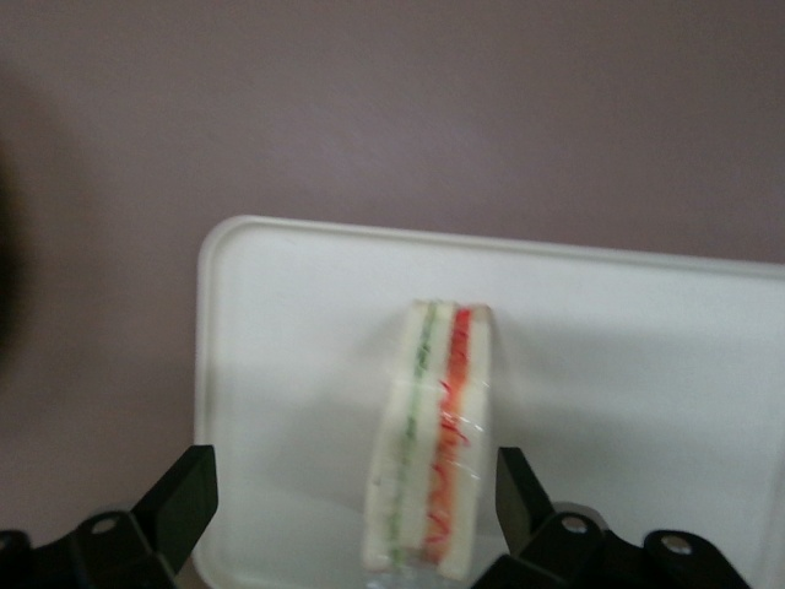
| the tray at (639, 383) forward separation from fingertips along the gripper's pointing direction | 0.12m |
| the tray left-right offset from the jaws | 0.16m to the right |
